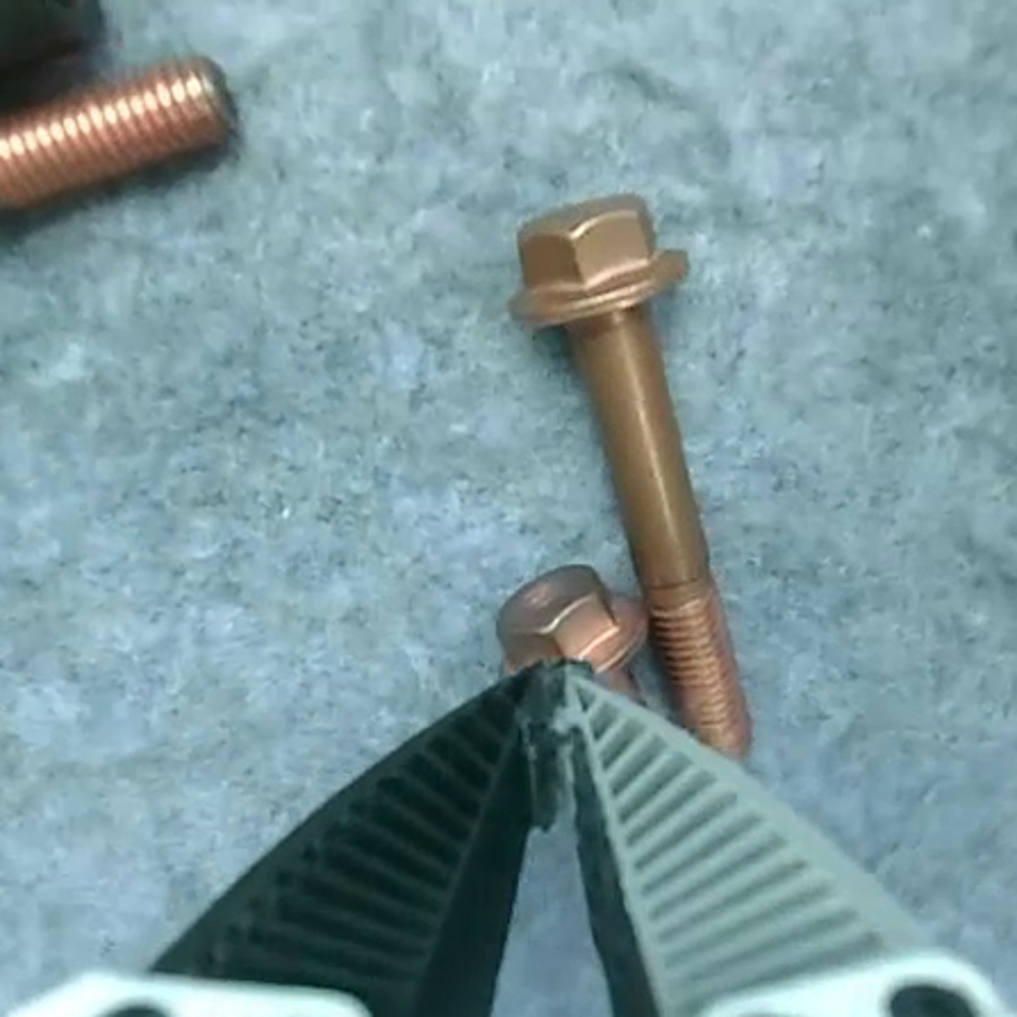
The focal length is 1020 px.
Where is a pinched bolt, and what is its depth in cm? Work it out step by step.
Position in the image: (572, 617)
Edge pixels: (501, 609), (646, 638)
Span in the image = sqrt((646 - 501)^2 + (638 - 609)^2) = 148 px
True span ≈ 1.9 cm
Depth = focal length * true span / span in the image = 1020 * 1.9 / 148 = 13.1 cm
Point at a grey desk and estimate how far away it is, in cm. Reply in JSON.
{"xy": [208, 456], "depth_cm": 12.9}
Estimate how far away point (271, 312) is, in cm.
12.4
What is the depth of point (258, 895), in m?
0.092
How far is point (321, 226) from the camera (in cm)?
12.1
